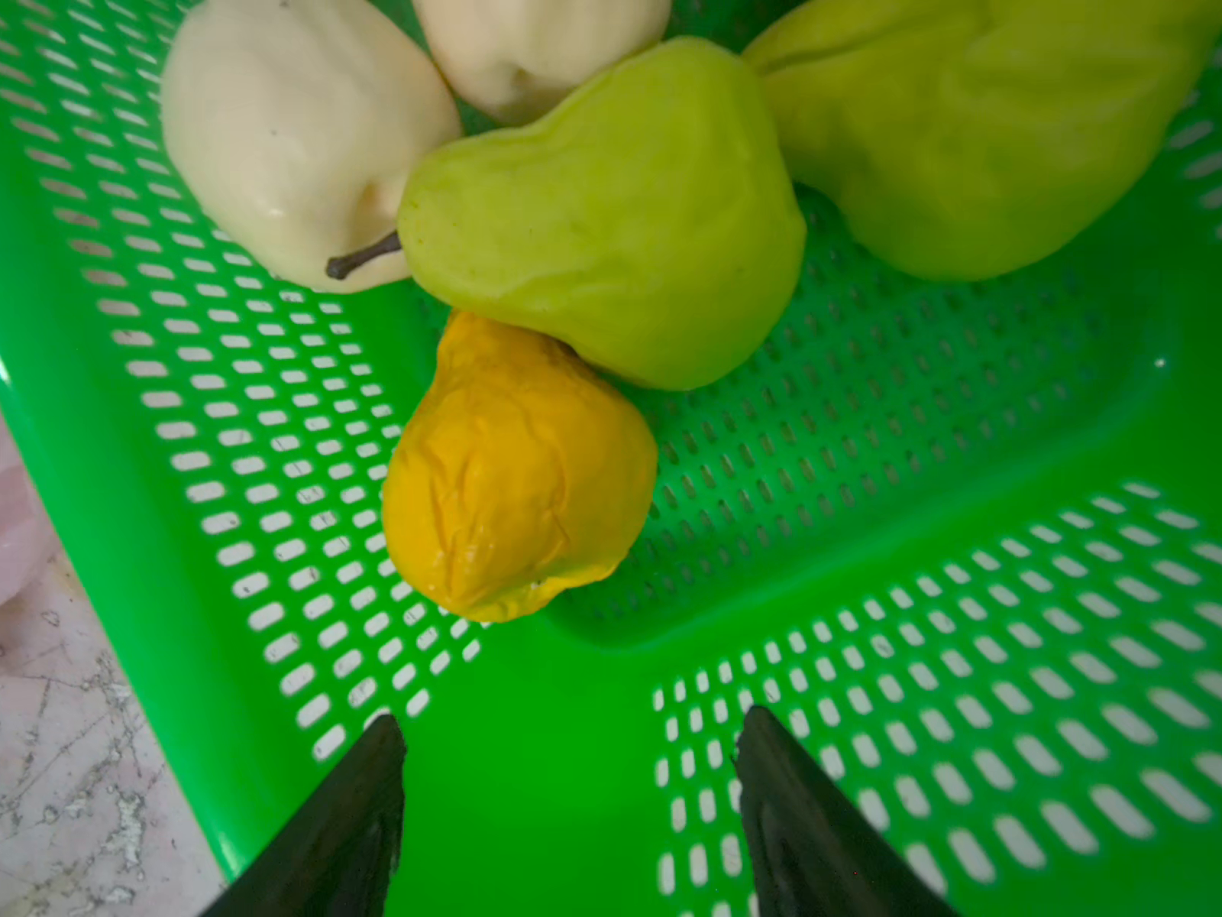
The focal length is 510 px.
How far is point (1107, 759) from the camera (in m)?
0.105
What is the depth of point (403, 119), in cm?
11.7
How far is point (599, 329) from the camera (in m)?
0.110
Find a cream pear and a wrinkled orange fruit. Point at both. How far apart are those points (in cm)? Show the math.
Cream pear: pixel (292, 137), depth ≈ 11.1 cm
Wrinkled orange fruit: pixel (515, 476), depth ≈ 10.8 cm
Gap across the image ≈ 8.4 cm
Depth gap = 11.1 - 10.8 = 0.3 cm
Distance = √(gap across the image² + depth gap²) = √(8.4² + 0.3²) = 8.4 cm
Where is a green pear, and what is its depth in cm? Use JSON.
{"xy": [617, 221], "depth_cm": 10.1}
